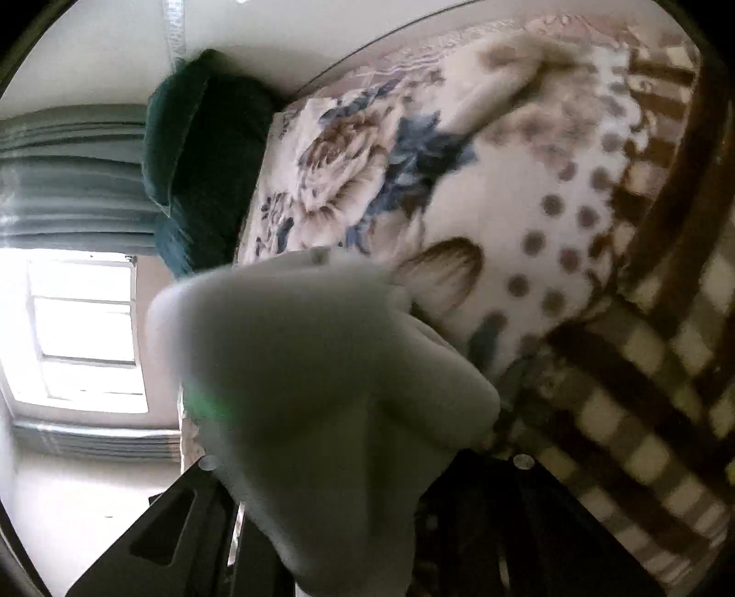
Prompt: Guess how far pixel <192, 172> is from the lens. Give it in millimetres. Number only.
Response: 569

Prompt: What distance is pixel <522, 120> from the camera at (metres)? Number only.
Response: 0.106

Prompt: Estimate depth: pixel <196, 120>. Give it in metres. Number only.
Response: 0.489

